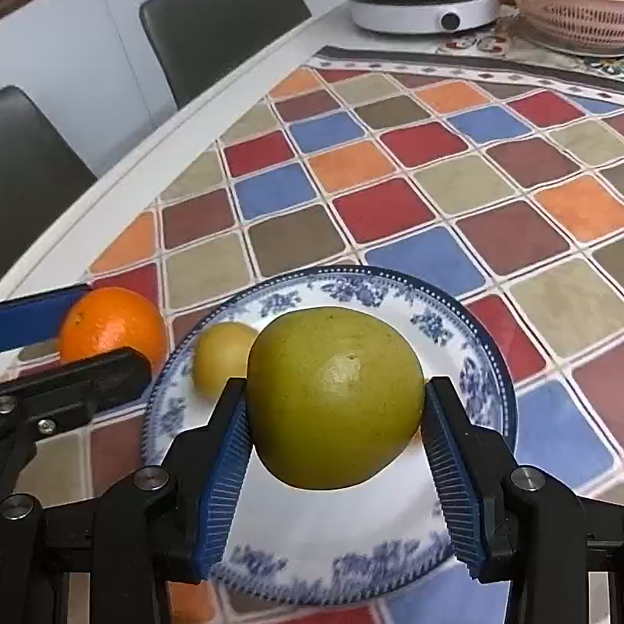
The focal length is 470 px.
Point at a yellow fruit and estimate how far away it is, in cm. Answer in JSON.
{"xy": [221, 354], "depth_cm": 25.4}
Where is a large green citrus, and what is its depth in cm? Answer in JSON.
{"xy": [335, 396], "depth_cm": 10.2}
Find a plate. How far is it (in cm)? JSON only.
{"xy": [331, 562], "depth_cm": 19.7}
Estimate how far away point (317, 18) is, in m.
0.796
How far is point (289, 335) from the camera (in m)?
0.110
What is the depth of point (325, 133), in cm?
48.6
